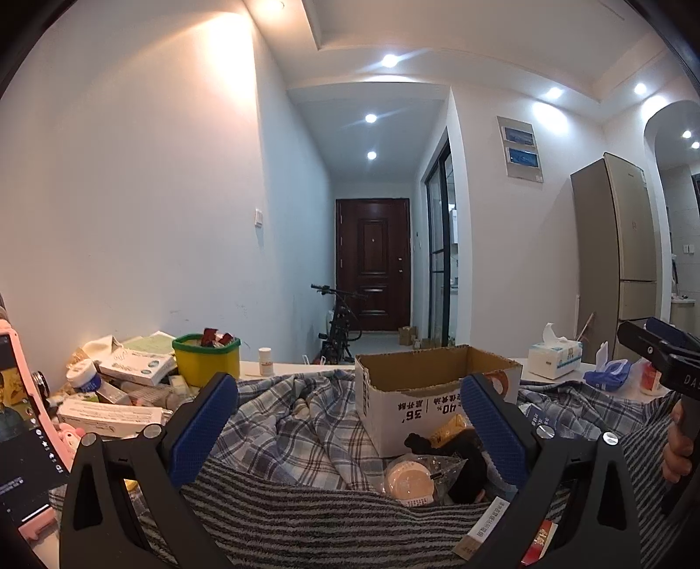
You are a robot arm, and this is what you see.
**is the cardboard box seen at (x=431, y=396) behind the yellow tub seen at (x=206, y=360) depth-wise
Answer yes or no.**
no

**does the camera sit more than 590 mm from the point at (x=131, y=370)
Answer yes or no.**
no

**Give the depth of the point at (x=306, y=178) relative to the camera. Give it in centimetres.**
That's 238.7 cm.

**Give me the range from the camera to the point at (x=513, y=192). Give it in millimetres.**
It's 1483 mm away.

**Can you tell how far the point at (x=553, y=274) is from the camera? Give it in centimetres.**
The point at (x=553, y=274) sits about 148.9 cm away.

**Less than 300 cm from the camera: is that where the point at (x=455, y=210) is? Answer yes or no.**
yes

